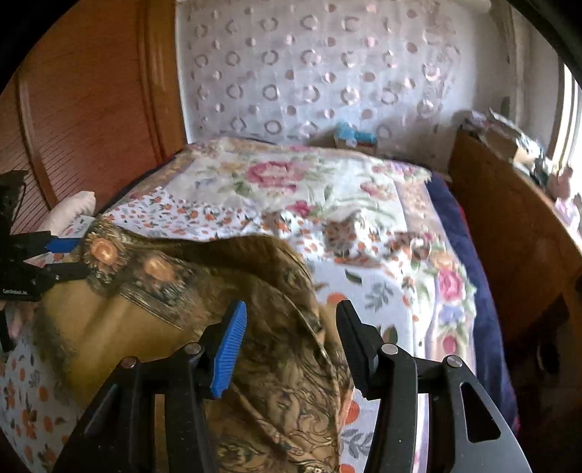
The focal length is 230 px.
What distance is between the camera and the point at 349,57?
124.1 cm

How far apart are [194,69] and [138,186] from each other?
1.335 metres

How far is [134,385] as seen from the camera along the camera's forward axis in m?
0.050

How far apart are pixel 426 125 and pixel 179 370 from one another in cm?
198.9

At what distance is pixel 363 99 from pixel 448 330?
162.7 centimetres

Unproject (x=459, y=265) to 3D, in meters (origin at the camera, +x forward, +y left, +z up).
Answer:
(0.583, -0.540, -0.086)

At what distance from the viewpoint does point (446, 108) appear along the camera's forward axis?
1.276 m

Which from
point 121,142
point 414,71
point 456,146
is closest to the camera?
point 121,142

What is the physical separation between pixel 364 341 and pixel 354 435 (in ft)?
0.445

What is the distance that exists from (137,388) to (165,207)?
82.7cm

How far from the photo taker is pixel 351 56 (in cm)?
123.3

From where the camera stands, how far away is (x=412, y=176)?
3.299 ft

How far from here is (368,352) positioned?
0.236 ft

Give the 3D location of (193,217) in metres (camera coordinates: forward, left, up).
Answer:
(0.717, 0.325, 0.065)

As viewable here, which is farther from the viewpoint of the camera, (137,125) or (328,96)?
(328,96)

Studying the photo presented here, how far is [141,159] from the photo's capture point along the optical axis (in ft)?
3.001

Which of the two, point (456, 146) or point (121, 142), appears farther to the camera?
point (456, 146)

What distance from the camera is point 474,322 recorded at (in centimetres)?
45.7

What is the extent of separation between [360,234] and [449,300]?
330mm

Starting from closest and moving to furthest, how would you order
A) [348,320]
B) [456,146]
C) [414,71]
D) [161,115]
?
[348,320] < [161,115] < [414,71] < [456,146]

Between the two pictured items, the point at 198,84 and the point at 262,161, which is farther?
the point at 198,84

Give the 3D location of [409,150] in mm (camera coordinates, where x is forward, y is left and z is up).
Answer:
(1596, -961, 711)

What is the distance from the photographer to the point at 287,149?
1198 millimetres
